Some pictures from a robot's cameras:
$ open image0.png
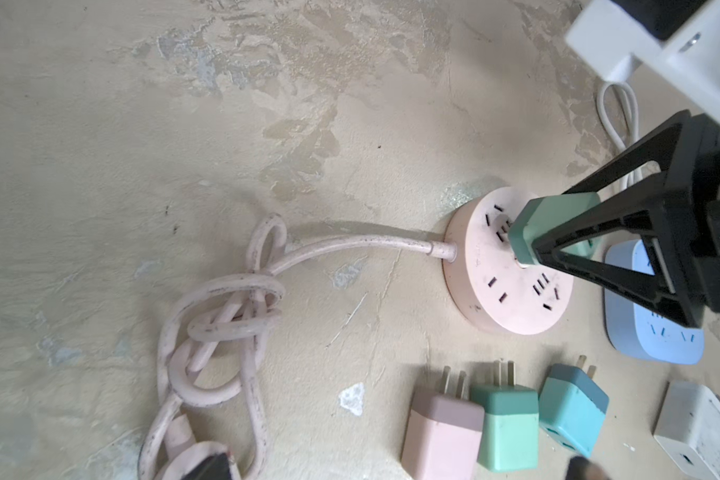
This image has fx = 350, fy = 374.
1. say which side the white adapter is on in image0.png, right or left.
right
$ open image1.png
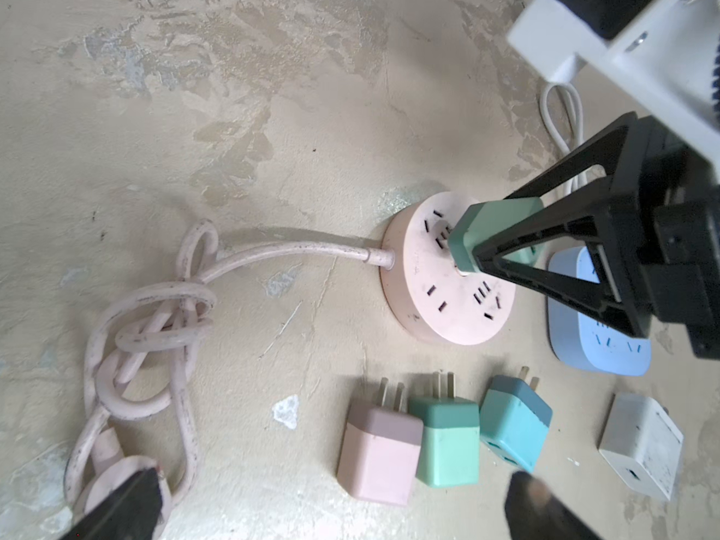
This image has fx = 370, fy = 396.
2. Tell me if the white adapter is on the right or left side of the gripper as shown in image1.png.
right
